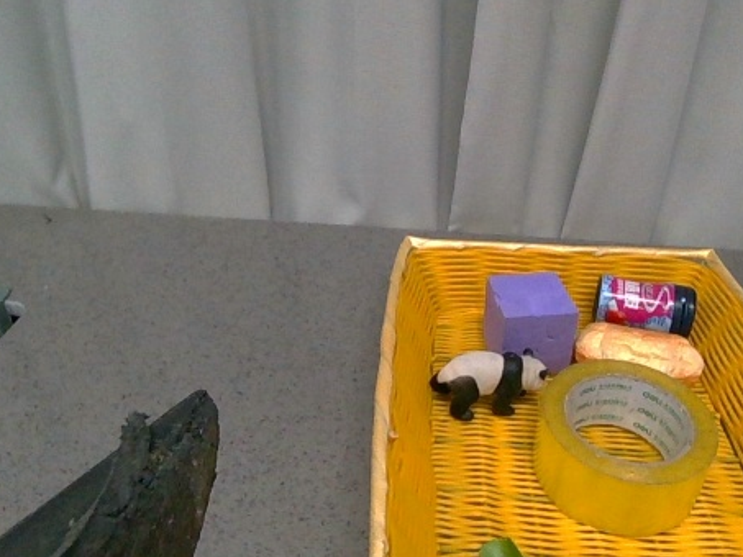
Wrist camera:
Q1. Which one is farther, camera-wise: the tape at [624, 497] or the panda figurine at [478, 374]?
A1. As for the tape at [624, 497] and the panda figurine at [478, 374], the farther away is the panda figurine.

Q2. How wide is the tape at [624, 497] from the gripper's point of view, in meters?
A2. Width-wise, the tape at [624, 497] comes in at 0.10m.

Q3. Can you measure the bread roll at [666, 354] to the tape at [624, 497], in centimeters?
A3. The 3D distance between the bread roll at [666, 354] and the tape at [624, 497] comes to 14cm.

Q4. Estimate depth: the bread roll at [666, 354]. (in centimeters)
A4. The camera is separated from the bread roll at [666, 354] by 48cm.

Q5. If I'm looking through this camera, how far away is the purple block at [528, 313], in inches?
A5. The z-distance from the camera to the purple block at [528, 313] is 19in.

